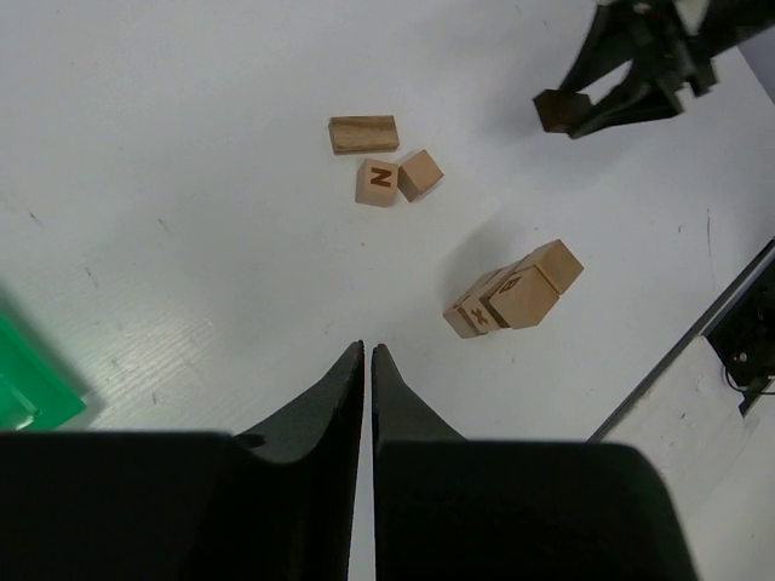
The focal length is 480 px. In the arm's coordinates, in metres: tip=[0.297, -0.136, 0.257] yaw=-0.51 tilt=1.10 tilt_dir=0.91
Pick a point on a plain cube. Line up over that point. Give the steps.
Plain cube: at (420, 173)
Spot straight below the gripper: (290, 371)
Offset right in the image ≈ 0.100 m
Offset up in the image ≈ 0.173 m
Image right, in the arm's axes = (cos(yaw), sin(yaw)) = (cos(-0.51), sin(-0.51)) = (0.873, -0.488)
Image up, in the arm's axes = (-sin(yaw), cos(yaw)) = (0.488, 0.873)
Move = offset right × image right + offset up × image up = 0.100 × (0.873, -0.488) + 0.173 × (0.488, 0.873) = (0.172, 0.102) m
New position = tip + move = (0.297, -0.136) + (0.172, 0.102) = (0.469, -0.034) m
Distance to move = √(0.172² + 0.102²) = 0.200 m
Already lined up (within 0.02 m)? 0.200 ≥ 0.02, so no
